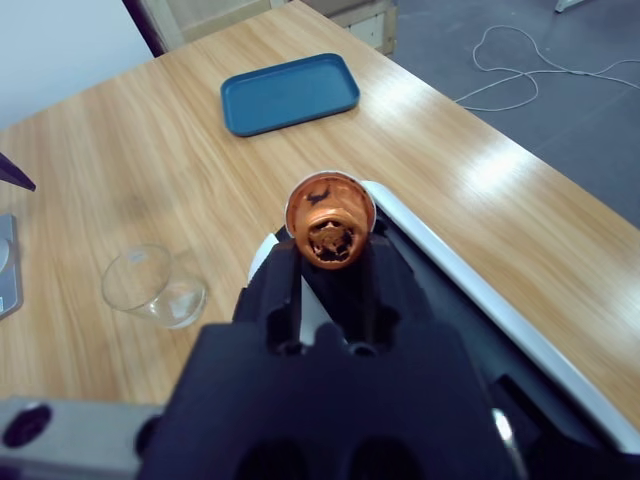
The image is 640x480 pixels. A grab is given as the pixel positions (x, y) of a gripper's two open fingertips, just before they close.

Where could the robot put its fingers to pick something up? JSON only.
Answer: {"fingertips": [[132, 322], [186, 259]]}

